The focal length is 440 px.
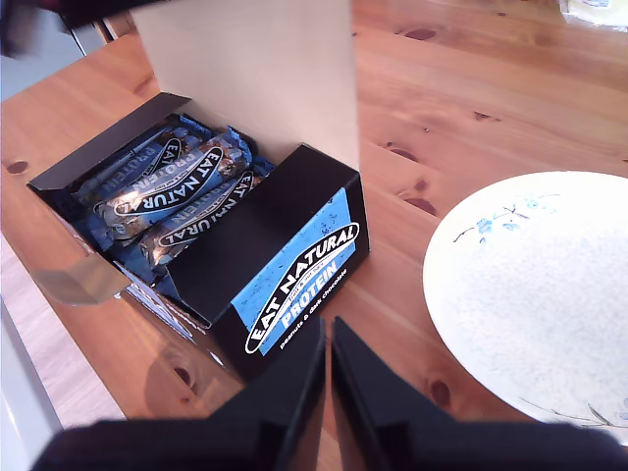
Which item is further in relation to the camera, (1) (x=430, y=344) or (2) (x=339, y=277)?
(2) (x=339, y=277)

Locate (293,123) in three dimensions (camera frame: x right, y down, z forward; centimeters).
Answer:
(-1.9, -8.2, 31.7)

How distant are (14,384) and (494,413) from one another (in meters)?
0.335

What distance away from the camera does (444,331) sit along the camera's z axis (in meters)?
0.267

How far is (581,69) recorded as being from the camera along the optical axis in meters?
0.466

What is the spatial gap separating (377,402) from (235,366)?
204mm

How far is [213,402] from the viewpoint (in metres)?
0.303

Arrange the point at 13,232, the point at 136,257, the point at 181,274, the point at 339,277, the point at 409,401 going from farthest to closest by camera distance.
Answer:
the point at 13,232 → the point at 339,277 → the point at 136,257 → the point at 181,274 → the point at 409,401

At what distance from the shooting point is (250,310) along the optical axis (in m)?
0.260

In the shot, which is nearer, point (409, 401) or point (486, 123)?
point (409, 401)

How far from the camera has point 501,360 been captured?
27.9 centimetres

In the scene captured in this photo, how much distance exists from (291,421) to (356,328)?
248mm

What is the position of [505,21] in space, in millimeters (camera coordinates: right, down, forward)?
(231, -270, 556)

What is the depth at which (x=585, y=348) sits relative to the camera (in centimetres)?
27.5

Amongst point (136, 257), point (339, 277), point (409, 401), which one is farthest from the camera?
point (339, 277)

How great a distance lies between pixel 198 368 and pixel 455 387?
0.178 m

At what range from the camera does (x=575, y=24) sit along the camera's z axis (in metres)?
0.521

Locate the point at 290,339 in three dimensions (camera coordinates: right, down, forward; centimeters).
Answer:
(-2.1, 7.1, 31.0)

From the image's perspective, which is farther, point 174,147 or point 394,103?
point 394,103

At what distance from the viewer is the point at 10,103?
2.225 feet

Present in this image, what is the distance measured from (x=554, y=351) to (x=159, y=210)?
28.2 cm

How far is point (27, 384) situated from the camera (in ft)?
1.083

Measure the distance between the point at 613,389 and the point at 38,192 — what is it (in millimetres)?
408
